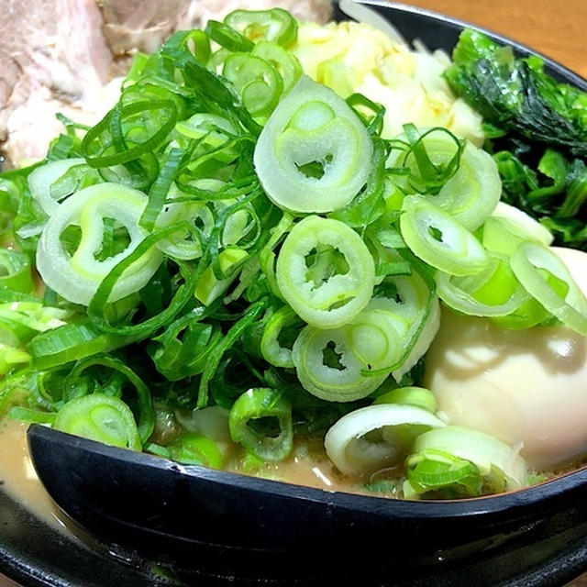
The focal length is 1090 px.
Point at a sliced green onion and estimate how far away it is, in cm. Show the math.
Position in the image: (313, 150)
Endpoints: (311, 211), (315, 83)
Size in pixels = sqrt((315 - 311)^2 + (211 - 83)^2) = 128 px
Physical size ≈ 2.2 cm
Depth = focal length * physical size / size in pixels = 1090 * 2.2 / 128 = 18.7 cm
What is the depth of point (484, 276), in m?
0.188
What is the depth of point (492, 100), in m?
0.237
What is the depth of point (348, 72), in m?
0.233
